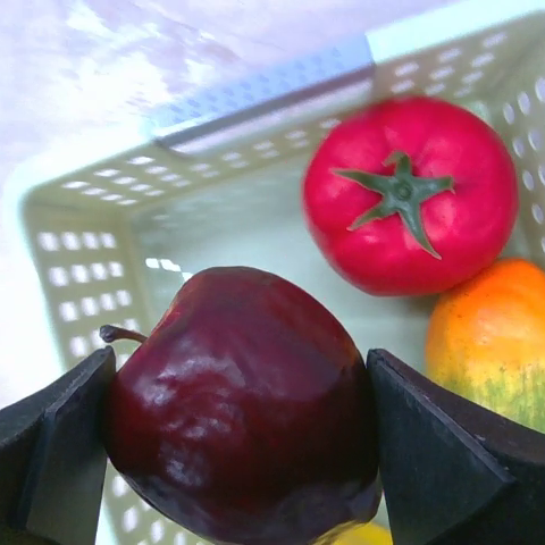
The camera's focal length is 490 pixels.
Between the dark red fruit at (240,405) and the red tomato at (410,193), the nearer to the camera turns out to be the dark red fruit.
A grasp on the red tomato at (410,193) requires a jaw opening of about 7.4 centimetres.
Between the red tomato at (410,193) and the dark red fruit at (240,405), the distance is 10.6 centimetres.
